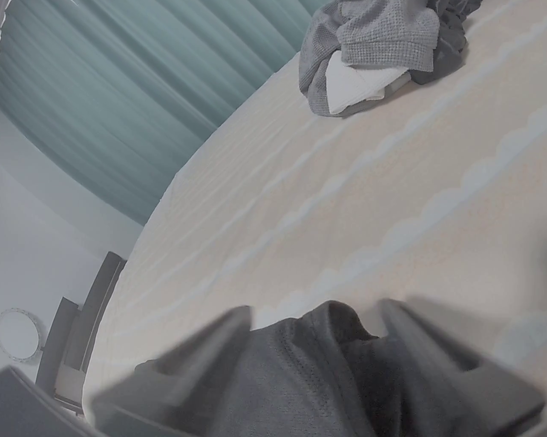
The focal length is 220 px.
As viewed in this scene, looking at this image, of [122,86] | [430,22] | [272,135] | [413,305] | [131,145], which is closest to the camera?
[413,305]

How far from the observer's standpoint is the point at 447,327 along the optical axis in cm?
7.2

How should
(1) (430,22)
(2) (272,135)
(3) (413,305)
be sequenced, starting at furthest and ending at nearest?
(2) (272,135)
(1) (430,22)
(3) (413,305)

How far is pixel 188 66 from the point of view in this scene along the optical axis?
1.231 metres

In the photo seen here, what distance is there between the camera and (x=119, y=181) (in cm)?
199.9

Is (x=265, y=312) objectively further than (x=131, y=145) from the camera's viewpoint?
No

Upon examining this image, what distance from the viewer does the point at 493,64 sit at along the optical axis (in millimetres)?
95

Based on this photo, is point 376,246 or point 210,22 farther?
point 210,22

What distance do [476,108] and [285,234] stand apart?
0.588ft

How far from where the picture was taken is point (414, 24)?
0.372ft

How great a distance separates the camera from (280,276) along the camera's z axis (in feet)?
0.556

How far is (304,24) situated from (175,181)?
1203 mm

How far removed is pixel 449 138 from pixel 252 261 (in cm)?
19.1

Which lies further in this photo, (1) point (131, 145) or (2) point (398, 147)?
(1) point (131, 145)

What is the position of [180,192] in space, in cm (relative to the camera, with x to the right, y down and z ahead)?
(-35.1, -9.2, 81.3)

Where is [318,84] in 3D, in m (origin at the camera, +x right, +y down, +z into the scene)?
(0.054, -0.172, 0.249)

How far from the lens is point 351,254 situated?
13.1 cm

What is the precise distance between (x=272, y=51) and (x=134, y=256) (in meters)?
1.339

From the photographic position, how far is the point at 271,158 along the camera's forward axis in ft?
1.017

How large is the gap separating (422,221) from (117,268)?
8.841 feet

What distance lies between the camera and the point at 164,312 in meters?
0.319

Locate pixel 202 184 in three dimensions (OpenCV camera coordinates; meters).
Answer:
(-0.191, -0.089, 0.585)

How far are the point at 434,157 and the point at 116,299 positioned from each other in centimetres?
102.9
